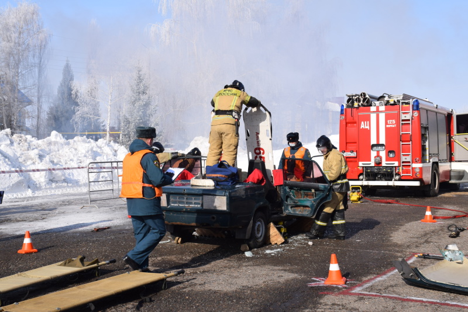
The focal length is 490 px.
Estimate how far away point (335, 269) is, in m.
5.691
